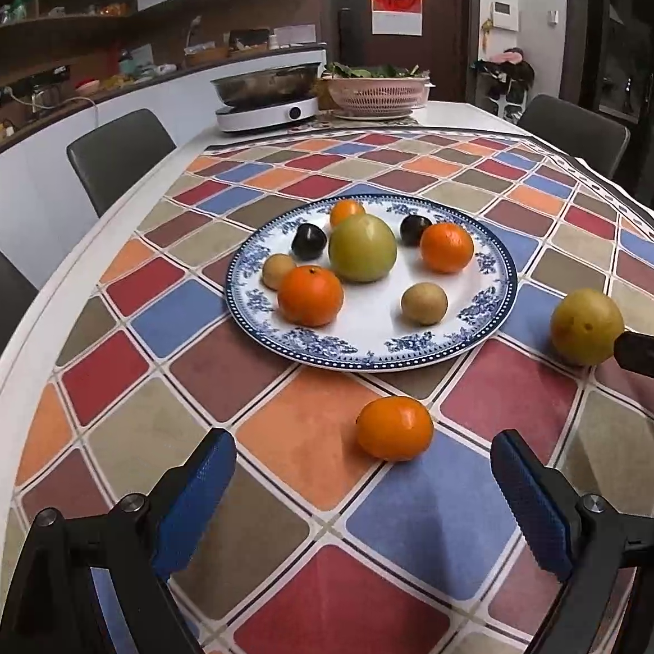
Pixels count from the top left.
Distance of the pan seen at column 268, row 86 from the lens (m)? about 0.564 m
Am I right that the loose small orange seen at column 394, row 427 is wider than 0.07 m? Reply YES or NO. NO
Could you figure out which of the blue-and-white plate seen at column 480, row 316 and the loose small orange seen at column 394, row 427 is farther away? the blue-and-white plate
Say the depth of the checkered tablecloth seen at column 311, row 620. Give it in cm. about 10.6 cm
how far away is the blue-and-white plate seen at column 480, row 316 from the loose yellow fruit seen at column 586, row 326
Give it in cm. about 6.8 cm
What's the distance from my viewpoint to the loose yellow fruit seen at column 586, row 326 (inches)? about 6.5 in
